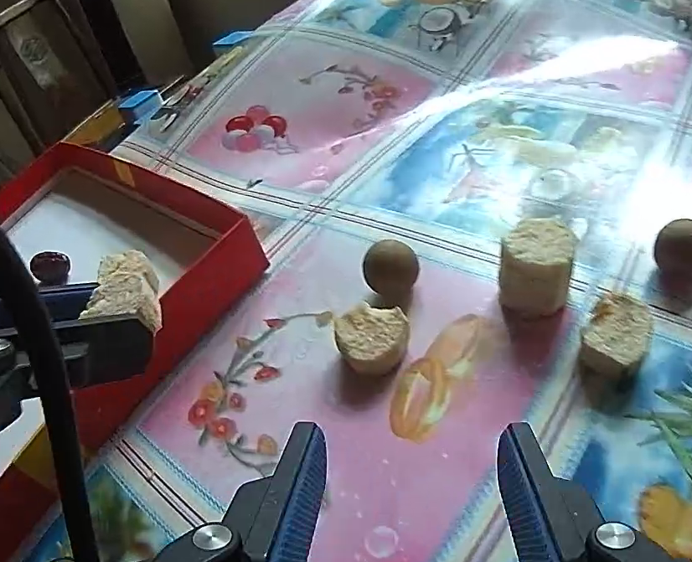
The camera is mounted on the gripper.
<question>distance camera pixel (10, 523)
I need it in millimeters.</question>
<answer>157 millimeters</answer>
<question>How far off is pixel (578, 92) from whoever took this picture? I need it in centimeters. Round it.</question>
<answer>28 centimeters</answer>
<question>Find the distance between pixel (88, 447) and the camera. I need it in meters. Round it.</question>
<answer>0.18 meters</answer>
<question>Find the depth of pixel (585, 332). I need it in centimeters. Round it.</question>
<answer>15 centimeters</answer>
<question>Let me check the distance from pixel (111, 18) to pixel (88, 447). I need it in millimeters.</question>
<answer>1864 millimeters</answer>
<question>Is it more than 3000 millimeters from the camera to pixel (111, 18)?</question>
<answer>no</answer>
